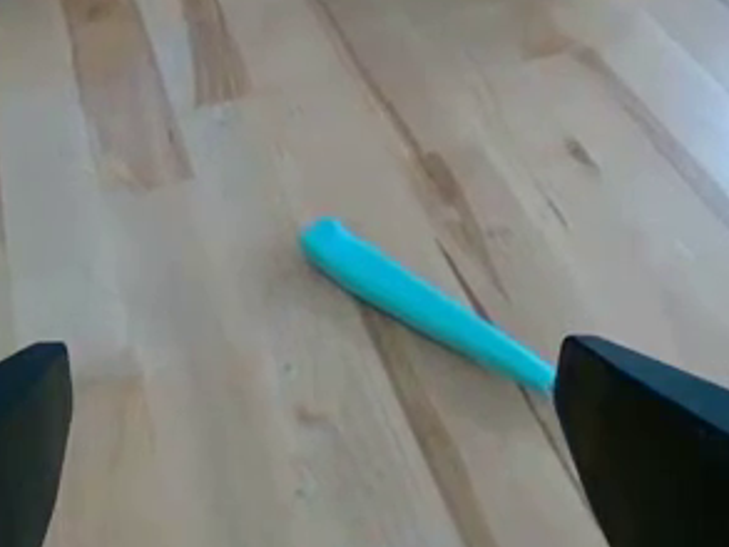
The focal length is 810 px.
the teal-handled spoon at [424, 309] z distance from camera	12.2 in
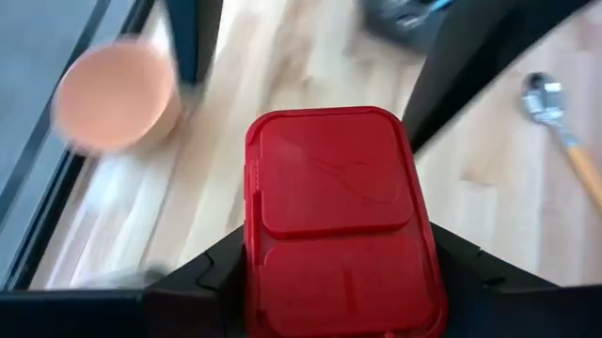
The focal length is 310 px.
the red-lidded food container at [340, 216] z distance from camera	2.9 in
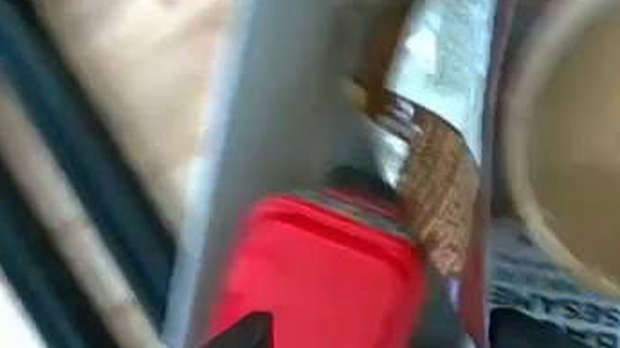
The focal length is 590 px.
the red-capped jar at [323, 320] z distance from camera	5.6 in
